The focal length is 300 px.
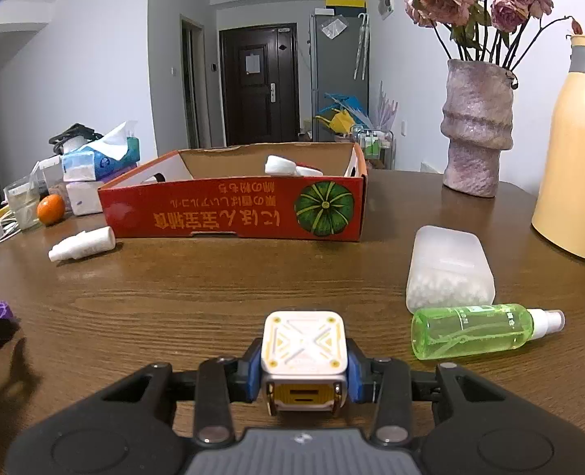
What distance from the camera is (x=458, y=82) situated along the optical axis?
410 mm

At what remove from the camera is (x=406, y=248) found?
303 mm

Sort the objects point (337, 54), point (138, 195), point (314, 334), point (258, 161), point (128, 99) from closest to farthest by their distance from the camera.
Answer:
point (314, 334) < point (138, 195) < point (258, 161) < point (128, 99) < point (337, 54)

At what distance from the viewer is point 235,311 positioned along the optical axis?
0.226 meters

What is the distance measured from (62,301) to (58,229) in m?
0.288

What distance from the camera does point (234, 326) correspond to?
0.210m

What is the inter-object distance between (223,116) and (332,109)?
2545 mm

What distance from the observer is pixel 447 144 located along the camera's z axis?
1116 mm

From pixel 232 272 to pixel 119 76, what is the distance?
9.799 feet

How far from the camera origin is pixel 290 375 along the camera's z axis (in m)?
0.106

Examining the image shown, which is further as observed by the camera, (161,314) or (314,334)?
(161,314)

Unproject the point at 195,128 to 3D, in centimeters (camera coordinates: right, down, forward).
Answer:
(-124.9, -142.7, 362.1)

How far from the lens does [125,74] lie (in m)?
2.240

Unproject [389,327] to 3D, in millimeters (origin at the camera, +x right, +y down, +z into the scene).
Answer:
(69, 63, 201)

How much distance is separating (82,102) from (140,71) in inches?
28.60

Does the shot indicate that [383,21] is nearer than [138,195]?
No

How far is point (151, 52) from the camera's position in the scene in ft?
7.392

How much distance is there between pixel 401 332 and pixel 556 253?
0.290 meters

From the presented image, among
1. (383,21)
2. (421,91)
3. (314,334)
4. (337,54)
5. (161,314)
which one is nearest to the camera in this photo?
(314,334)

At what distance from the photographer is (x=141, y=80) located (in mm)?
2284

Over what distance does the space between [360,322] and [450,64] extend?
1.579 feet

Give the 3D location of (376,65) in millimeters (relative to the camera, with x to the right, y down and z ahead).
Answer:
(713, -1557, 2319)

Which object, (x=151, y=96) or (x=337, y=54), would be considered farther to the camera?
(x=337, y=54)
